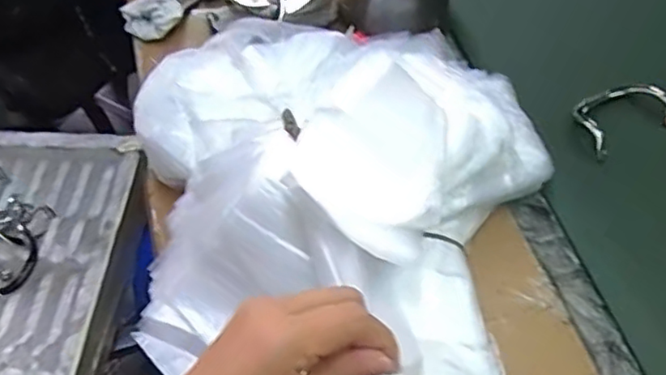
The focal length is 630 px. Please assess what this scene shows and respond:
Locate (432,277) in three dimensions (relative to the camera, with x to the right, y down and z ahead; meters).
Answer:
(0.079, 0.072, 0.502)

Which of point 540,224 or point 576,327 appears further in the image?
point 540,224

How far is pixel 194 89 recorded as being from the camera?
56.4cm

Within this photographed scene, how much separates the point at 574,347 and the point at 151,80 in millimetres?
435

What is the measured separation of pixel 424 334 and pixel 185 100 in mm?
285

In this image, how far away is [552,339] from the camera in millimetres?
510

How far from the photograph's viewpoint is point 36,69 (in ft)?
3.564

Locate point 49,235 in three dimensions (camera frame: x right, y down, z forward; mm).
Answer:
(-367, 62, 811)

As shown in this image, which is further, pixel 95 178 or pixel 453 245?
pixel 95 178

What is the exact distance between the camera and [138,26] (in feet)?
2.383

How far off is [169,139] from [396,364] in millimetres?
335

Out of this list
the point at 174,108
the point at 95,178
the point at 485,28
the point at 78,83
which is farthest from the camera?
the point at 78,83

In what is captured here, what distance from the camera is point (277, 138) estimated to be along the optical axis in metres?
0.506

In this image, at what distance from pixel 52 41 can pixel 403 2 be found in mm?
696

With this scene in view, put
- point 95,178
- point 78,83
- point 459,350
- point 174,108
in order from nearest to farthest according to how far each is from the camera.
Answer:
point 459,350 < point 174,108 < point 95,178 < point 78,83

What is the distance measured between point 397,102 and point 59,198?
0.627 metres

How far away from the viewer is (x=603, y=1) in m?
0.679

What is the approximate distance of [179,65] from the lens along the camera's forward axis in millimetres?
582

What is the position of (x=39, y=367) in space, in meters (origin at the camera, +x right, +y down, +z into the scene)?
(-0.337, 0.207, 0.714)

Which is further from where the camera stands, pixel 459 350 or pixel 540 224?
pixel 540 224

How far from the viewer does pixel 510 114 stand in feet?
1.864

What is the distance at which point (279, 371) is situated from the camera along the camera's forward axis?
0.284 metres

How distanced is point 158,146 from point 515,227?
1.087 feet
